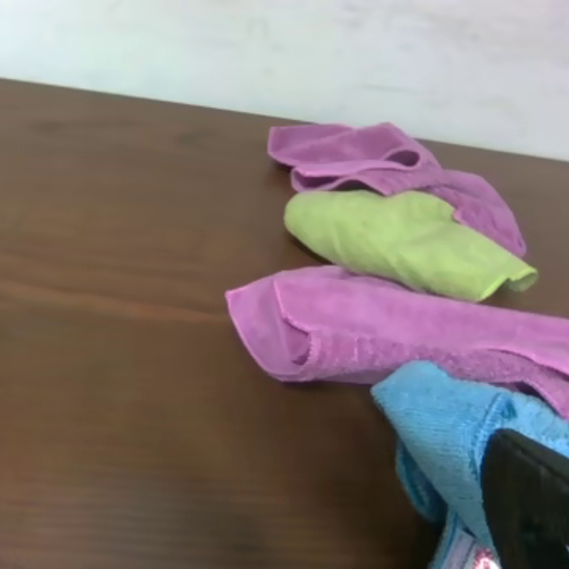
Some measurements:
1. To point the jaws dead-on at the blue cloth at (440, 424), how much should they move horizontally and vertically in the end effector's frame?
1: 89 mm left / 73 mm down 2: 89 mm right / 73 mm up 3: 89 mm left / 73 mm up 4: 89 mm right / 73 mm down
4
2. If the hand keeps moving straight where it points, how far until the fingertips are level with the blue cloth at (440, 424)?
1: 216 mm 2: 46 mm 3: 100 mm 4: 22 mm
3
